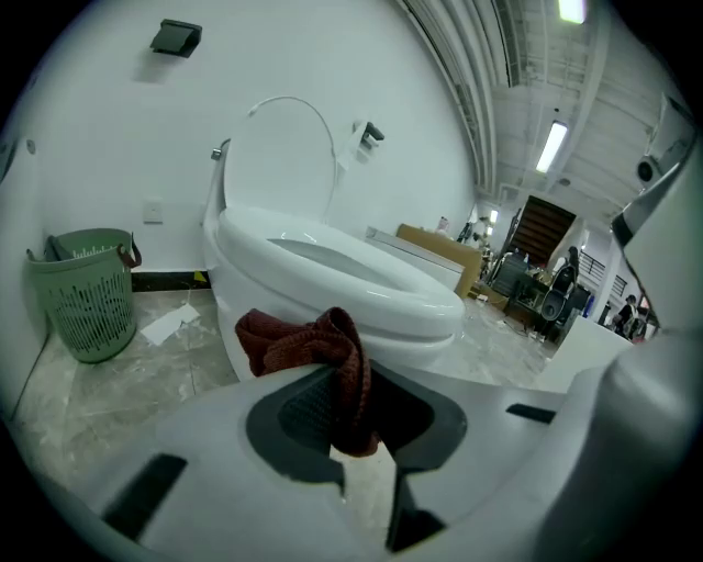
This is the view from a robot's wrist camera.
Input: Where in the image do you see a dark red cloth, and how far from the camera (in cm)?
Output: [297, 343], 10.2 cm
Input: Pick the nearer of the spot at pixel [456, 368] and the spot at pixel [388, 375].
Output: The spot at pixel [388, 375]
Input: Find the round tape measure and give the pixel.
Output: Round tape measure not found
